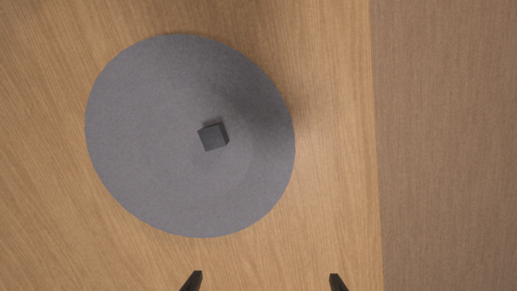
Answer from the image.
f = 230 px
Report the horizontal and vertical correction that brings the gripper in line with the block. 2.5 inches left, 0.8 inches up
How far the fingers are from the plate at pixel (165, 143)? 9.4 inches
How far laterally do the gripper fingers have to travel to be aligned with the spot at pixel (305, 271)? 2.2 inches right
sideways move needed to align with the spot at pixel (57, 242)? 12.6 inches left
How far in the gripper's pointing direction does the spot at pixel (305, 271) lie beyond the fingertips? 7.3 inches
